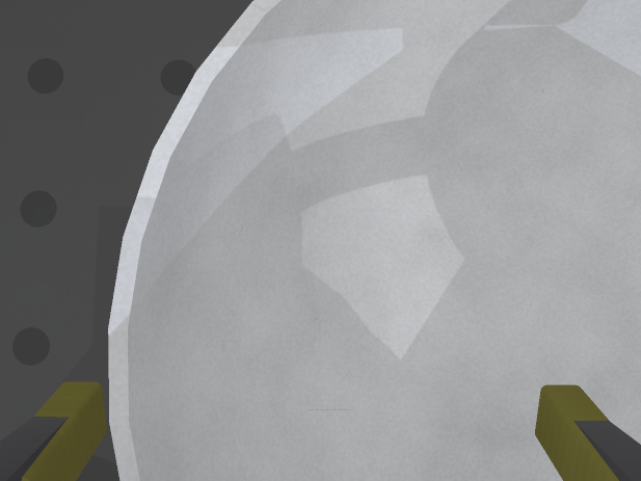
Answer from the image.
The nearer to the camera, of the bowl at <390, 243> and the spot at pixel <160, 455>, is the spot at pixel <160, 455>.
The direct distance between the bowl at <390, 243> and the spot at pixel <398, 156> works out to 2.3cm.
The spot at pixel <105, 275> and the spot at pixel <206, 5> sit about 8.1cm from each other.
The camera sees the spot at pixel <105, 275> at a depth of 14.2cm.
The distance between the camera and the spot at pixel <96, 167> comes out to 14.4cm.
